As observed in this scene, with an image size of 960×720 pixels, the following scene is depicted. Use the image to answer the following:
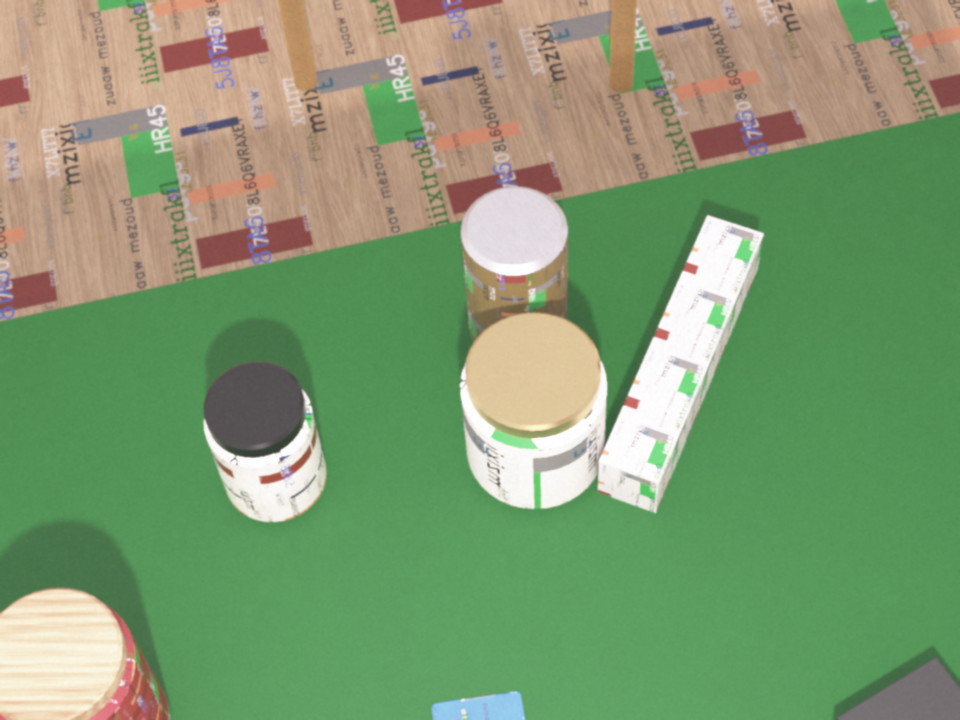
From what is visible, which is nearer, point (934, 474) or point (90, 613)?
point (90, 613)

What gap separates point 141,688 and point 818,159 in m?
0.605

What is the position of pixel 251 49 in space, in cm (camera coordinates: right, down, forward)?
(-28.0, -38.0, 220.2)

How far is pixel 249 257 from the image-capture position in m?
2.047

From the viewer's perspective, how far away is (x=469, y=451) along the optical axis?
1.135 metres

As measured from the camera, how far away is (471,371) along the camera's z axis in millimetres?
1076

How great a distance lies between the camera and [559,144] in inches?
83.08

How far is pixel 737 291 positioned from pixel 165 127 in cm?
114.1

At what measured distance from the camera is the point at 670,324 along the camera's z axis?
1.160 metres

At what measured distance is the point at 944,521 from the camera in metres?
1.132

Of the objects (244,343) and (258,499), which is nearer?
(258,499)

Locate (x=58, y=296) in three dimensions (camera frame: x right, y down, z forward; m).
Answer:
(-0.477, -0.072, 2.031)

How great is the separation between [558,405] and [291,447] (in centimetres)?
16.3

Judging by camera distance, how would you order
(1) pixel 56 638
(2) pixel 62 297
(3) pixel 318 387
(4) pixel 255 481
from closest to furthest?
1. (1) pixel 56 638
2. (4) pixel 255 481
3. (3) pixel 318 387
4. (2) pixel 62 297

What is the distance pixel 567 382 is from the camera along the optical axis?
1.070 meters

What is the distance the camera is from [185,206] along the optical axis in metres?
2.087

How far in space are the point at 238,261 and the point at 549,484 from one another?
3.290ft

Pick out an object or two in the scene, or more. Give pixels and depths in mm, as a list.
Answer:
- box (679, 365): 1144 mm
- jar (264, 441): 1064 mm
